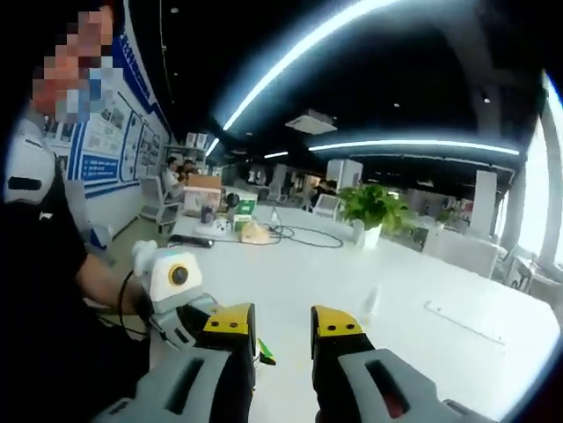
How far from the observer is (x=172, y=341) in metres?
0.126

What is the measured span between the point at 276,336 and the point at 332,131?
4.468 metres

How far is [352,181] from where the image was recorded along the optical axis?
524.5cm

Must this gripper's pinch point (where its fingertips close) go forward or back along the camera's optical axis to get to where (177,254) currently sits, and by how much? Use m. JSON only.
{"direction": "forward", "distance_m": 0.051}

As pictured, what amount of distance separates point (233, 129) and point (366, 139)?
3655 millimetres

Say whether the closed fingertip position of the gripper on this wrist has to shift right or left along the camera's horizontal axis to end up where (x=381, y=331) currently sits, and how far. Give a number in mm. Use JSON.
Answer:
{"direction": "right", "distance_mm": 163}

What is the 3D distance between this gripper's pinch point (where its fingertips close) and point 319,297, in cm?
30.2

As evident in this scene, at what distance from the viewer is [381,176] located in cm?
476.6

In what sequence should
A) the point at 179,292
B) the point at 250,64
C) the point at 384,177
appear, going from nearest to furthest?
the point at 179,292 → the point at 250,64 → the point at 384,177

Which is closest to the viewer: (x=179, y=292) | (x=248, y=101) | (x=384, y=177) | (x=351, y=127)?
(x=179, y=292)

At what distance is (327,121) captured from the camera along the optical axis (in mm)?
3466

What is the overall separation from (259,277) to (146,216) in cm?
220.4

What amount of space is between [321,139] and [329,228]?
13.177 feet

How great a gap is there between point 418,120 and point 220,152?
5.356 metres

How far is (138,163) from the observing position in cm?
267.4

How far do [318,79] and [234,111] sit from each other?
225.2 cm

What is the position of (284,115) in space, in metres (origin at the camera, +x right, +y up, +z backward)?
(-0.115, 2.267, -3.697)

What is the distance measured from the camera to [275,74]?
2.033 m

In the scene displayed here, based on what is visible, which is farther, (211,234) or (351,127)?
(351,127)

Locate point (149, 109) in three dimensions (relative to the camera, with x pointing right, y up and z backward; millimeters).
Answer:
(-2773, 2128, -2431)

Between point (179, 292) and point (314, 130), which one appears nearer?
point (179, 292)

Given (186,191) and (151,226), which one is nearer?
(186,191)

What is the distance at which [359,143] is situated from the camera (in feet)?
12.951

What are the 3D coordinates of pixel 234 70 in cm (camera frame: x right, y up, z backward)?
(-88.8, 235.3, -222.2)

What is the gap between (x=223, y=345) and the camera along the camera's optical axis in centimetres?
6.0

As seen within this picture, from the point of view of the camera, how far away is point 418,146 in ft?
10.735

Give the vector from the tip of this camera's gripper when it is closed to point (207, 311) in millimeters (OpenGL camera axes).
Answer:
(-111, -58, -62)
